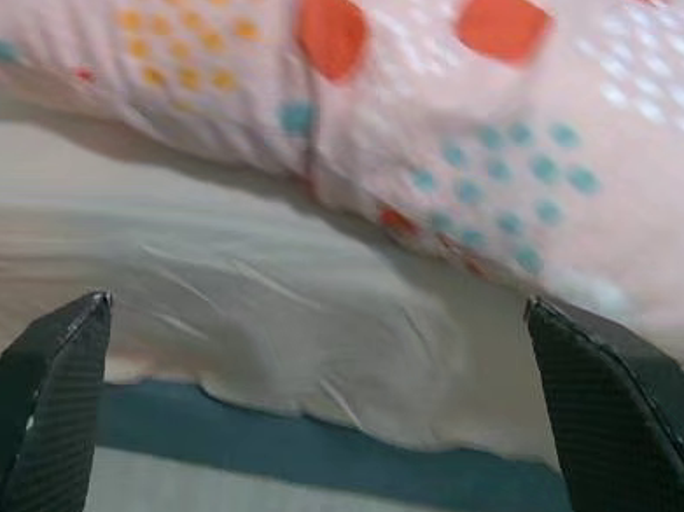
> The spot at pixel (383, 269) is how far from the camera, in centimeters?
51.0 centimeters
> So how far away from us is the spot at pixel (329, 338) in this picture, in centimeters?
55.6 centimeters
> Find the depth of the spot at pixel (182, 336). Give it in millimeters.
588 millimeters
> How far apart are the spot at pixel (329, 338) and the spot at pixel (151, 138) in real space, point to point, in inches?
8.2 inches
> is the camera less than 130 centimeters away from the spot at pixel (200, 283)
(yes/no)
yes
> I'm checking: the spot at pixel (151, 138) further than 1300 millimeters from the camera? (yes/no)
no
